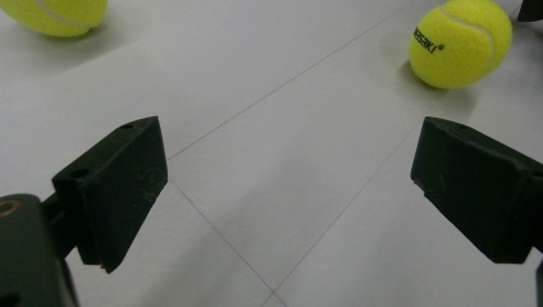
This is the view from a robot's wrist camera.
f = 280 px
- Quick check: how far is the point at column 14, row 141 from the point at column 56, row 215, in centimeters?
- My estimate is 13.5 cm.
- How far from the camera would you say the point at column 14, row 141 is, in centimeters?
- Close to 15.4 cm.
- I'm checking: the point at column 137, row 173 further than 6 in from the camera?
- No.
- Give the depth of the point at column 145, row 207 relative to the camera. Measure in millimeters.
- The camera is 81 mm from the point at column 145, row 207.
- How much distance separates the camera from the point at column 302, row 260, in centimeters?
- Roughly 14.4 cm from the viewpoint.
